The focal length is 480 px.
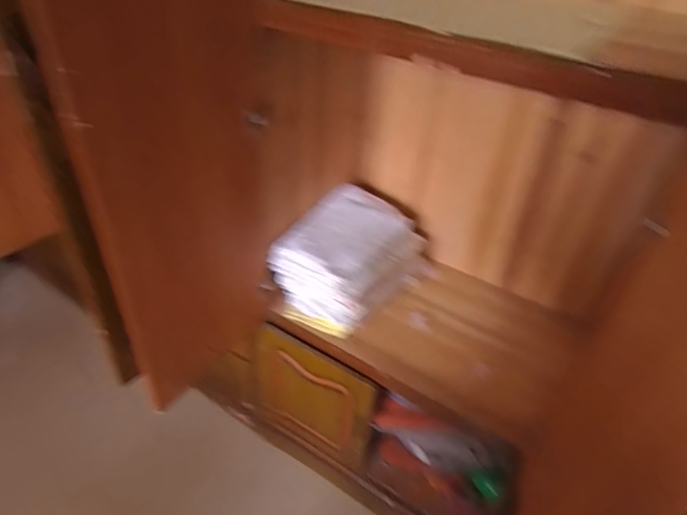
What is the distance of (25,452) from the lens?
181.8 cm

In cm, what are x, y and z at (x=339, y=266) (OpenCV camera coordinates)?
(-0.8, 2.0, 107.5)

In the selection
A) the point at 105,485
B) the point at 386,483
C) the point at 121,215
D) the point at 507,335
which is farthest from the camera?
the point at 105,485

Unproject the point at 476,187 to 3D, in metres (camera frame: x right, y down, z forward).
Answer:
(0.339, -0.180, 1.222)

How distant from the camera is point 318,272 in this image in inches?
42.05

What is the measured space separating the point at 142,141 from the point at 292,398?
34.00 inches

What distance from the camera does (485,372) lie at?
1092mm

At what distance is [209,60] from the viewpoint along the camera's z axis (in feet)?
2.59

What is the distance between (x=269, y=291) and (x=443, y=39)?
2.334 ft

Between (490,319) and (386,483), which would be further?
(386,483)

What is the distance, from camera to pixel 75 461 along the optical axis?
5.897ft

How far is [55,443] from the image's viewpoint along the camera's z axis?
183.0 centimetres

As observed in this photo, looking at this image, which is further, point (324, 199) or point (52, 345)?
point (52, 345)

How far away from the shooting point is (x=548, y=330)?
3.873ft

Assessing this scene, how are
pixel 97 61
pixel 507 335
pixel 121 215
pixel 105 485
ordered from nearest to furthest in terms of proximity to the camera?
pixel 97 61 < pixel 121 215 < pixel 507 335 < pixel 105 485

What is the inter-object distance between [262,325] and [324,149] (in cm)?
47.4

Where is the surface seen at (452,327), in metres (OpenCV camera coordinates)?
(0.267, 0.172, 1.168)

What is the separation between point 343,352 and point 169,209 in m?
0.51

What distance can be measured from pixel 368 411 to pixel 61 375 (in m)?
1.40

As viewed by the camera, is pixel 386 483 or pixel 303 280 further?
pixel 386 483

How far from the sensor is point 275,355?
131.8cm

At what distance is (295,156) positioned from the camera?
1088mm

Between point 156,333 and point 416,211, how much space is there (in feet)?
2.48
